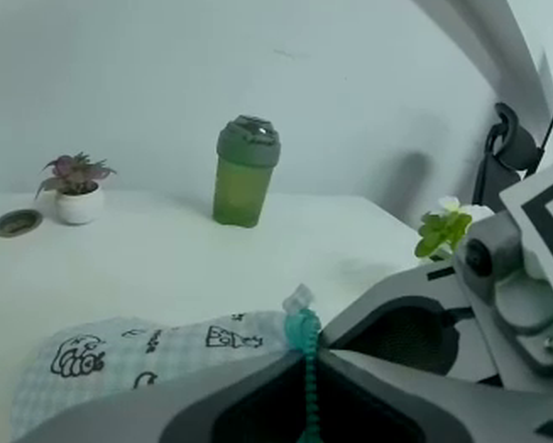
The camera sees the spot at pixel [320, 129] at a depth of 60.6 centimeters.
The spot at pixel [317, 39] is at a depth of 48.3 centimeters.
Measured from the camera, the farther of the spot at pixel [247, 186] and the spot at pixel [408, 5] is the spot at pixel [408, 5].
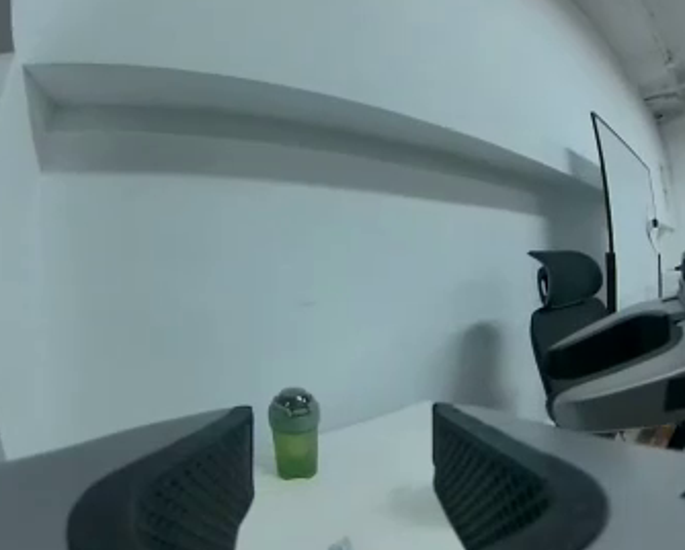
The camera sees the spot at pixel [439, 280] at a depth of 90.8 centimeters.
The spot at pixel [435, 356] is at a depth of 90.0 centimeters.
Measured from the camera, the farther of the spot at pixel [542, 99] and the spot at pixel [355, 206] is the spot at pixel [542, 99].
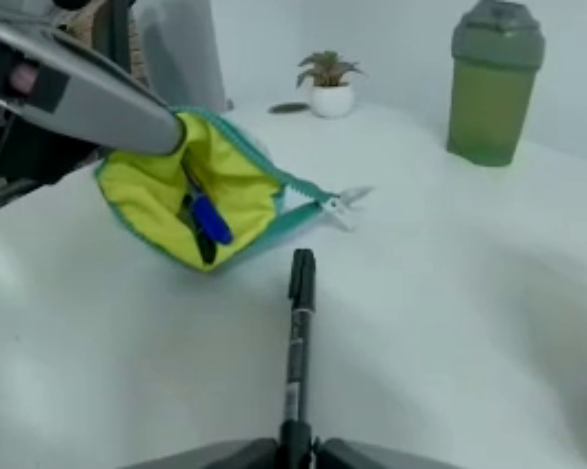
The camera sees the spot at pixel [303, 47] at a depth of 69.2 centimeters.
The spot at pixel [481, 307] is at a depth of 16.9 centimeters.
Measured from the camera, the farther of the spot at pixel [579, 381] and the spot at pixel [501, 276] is the spot at pixel [501, 276].
